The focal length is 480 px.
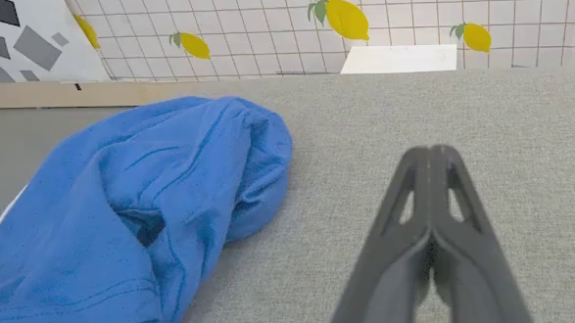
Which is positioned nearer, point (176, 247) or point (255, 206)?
point (176, 247)

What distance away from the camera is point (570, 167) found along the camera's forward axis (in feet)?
0.92

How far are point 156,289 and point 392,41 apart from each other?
0.80m

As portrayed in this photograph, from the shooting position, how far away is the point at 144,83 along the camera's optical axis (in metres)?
1.20

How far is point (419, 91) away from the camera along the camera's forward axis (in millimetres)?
400

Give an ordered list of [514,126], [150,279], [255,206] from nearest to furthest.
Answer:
[150,279] < [255,206] < [514,126]

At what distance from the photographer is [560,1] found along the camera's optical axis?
765 millimetres

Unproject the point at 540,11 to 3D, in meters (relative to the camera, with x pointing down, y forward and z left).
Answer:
(-0.281, 0.790, -0.461)

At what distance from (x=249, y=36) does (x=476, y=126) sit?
76.0 centimetres

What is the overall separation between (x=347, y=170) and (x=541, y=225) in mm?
136

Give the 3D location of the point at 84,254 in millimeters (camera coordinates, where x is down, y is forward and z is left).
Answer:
(41, 244, 88)

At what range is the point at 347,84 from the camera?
44.3 centimetres

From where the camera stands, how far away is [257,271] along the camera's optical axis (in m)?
0.29

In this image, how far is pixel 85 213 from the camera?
0.814 feet

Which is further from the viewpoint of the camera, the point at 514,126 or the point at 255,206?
the point at 514,126

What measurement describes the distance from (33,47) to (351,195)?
3.672ft

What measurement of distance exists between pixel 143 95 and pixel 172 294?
1.02 meters

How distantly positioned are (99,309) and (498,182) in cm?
22.4

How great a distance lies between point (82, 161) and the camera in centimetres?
34.7

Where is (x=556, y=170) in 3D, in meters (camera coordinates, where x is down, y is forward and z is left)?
(0.007, 0.281, -0.173)

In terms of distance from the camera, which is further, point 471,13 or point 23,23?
point 23,23

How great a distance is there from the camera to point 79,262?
9.61 inches

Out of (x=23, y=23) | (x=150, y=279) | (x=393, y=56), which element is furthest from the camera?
(x=23, y=23)
